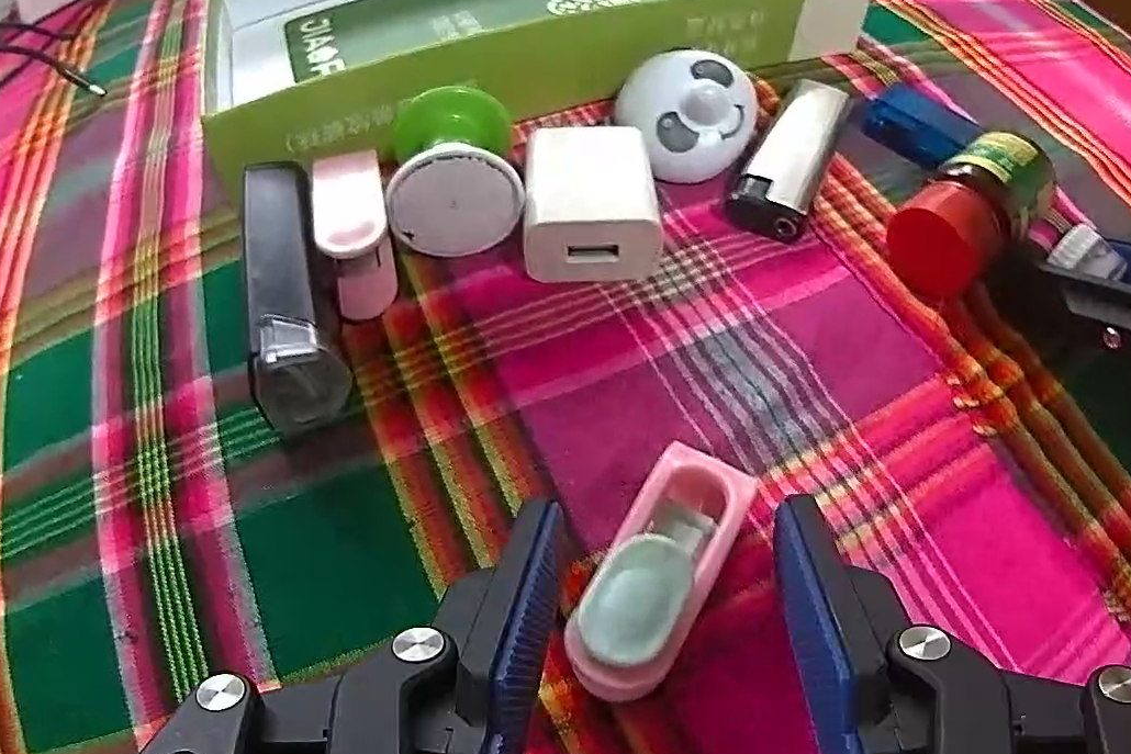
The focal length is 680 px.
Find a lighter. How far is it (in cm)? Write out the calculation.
Pixel: (787, 160)
Edge pixels: (759, 146), (824, 172)
Apparent size = √((824 - 759)² + (172 - 146)²) = 70 px
True size ≈ 2.1 cm
Depth = focal length × true size / apparent size = 680 × 2.1 / 70 = 20.4 cm
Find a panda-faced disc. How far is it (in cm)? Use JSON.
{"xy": [689, 116], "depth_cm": 18.5}
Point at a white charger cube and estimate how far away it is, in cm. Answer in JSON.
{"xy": [592, 204], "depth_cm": 15.6}
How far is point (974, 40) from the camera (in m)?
0.288
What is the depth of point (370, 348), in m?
0.149
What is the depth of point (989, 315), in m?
0.174
